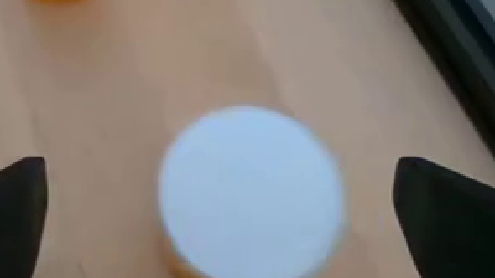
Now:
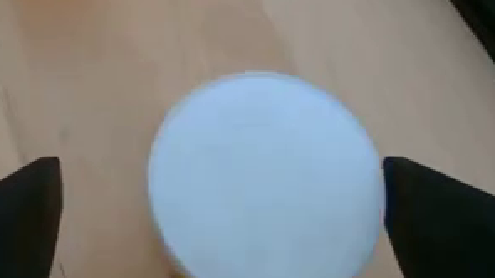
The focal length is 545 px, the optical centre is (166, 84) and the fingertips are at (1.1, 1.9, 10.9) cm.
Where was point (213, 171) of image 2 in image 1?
[211, 184]
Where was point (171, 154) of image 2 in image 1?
[181, 172]
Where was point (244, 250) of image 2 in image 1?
[233, 240]
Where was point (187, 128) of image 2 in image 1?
[191, 149]
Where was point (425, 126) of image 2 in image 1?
[387, 144]
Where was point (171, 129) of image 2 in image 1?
[179, 151]
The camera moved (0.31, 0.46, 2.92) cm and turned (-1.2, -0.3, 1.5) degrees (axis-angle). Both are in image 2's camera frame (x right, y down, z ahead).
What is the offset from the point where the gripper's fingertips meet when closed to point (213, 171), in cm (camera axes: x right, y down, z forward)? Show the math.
Match in image 1: (211, 184)
Lens distortion: small
Without the rotation = (211, 184) rotated by (1.2, 0.3, -1.5) degrees = (216, 171)
Parallax in x = 216 − 213 = 3 px, too small to triangulate
Depth ≈ 10.1 cm
Right of the camera = (x − centre x) × depth / focal length = (213 − 166) × 10.1 / 545 = 0.9 cm
Down from the camera = (y − centre y) × depth / focal length = (171 − 84) × 10.1 / 545 = 1.6 cm
From the fingertips = (right, down, depth) − fingertips = (0.9, 1.6, 10.1) − (1.1, 1.9, 10.9) = (-0.2, -0.3, -0.8) cm
Is that point where the fingertips would close? yes
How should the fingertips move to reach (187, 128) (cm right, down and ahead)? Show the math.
Match in image 1: (191, 149)
Lens distortion: small
Without the rotation = (191, 149) rotated by (1.2, 0.3, -1.5) degrees = (195, 137)
Parallax in y = 137 − 128 = 9 px, too small to triangulate
Depth ≈ 10.4 cm
Right of the camera = (x − centre x) × depth / focal length = (187 − 166) × 10.4 / 545 = 0.4 cm
Down from the camera = (y − centre y) × depth / focal length = (128 − 84) × 10.4 / 545 = 0.8 cm
From the fingertips = (right, down, depth) − fingertips = (0.4, 0.8, 10.4) − (1.1, 1.9, 10.9) = (-0.7, -1.1, -0.5) cm
Is that point where the fingertips would close? maybe
